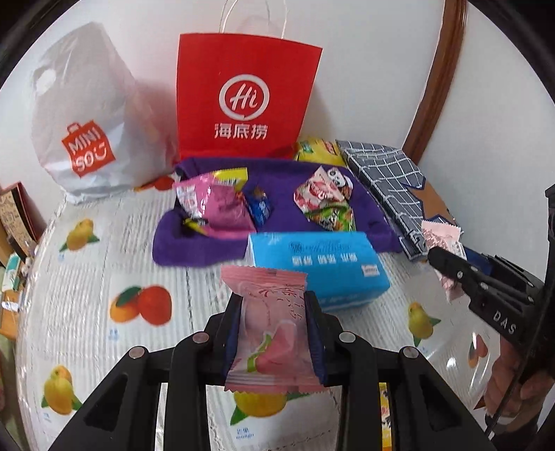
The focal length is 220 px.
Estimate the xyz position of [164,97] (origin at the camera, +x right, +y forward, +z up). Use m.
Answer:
(-0.233, 0.349, 0.274)

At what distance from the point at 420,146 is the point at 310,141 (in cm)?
42.7

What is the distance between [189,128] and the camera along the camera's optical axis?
1.072 feet

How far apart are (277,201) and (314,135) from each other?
27.3 cm

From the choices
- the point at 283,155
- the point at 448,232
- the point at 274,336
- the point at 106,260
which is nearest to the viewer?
the point at 274,336

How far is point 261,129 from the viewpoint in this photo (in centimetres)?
36.5

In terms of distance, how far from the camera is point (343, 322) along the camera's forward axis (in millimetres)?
234

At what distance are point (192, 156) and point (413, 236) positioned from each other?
42.2cm

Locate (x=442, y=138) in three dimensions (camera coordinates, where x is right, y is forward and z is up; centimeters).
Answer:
(52.7, 50.2, 29.3)

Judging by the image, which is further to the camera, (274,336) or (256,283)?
(256,283)

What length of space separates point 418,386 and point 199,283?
240mm

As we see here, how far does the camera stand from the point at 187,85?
269mm

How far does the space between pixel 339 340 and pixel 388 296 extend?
25.4 centimetres

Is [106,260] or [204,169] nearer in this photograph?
[106,260]

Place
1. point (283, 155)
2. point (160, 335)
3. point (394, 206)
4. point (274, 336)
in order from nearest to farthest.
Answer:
point (274, 336), point (160, 335), point (394, 206), point (283, 155)

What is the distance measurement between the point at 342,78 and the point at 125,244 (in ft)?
1.879

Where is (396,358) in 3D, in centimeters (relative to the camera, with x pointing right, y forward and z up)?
(4.6, 6.1, -4.9)

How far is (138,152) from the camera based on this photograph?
0.290 metres

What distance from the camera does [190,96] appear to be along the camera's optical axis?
285mm

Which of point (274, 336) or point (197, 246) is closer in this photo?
point (274, 336)

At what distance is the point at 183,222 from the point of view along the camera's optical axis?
10.45 inches

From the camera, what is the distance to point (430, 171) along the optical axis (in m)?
0.575

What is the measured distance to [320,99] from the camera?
0.463 m
